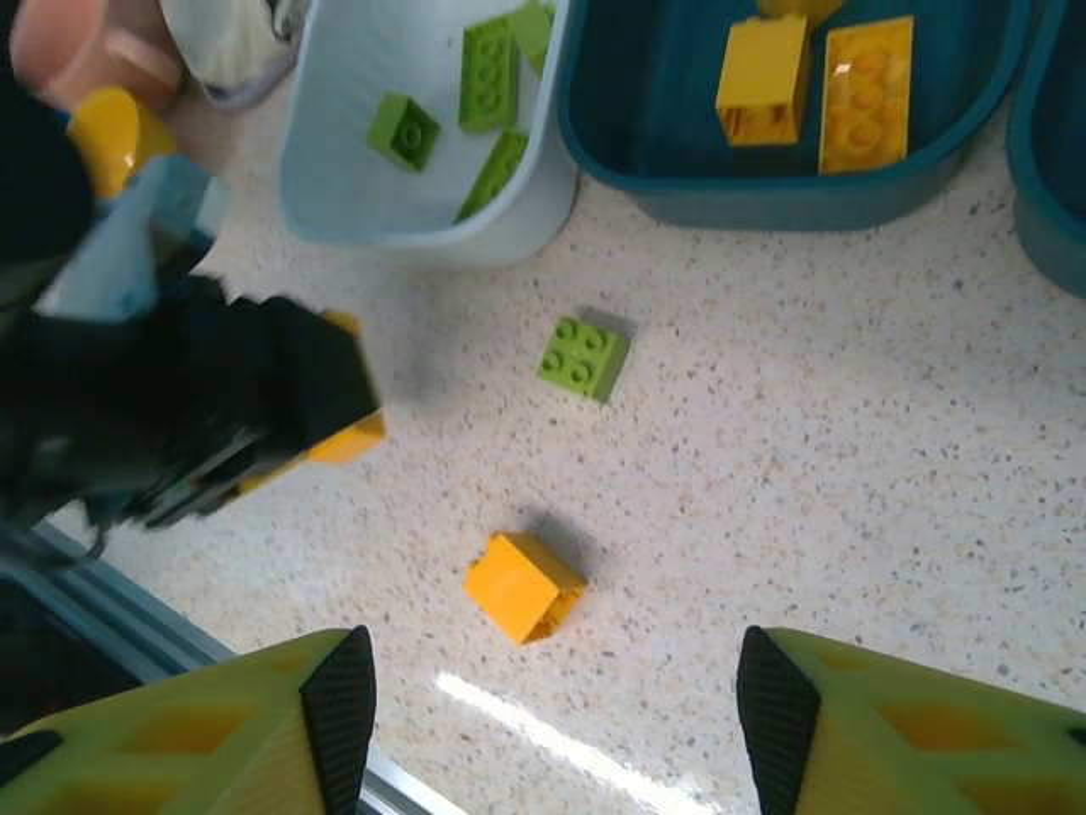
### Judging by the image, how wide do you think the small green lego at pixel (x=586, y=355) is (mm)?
36 mm

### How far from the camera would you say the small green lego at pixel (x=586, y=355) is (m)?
0.304 m

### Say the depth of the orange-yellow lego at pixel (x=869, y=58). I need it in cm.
26.6 cm

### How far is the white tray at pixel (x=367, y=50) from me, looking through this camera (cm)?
39.0 cm

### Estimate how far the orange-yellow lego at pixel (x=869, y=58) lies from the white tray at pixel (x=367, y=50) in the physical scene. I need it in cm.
27.7 cm

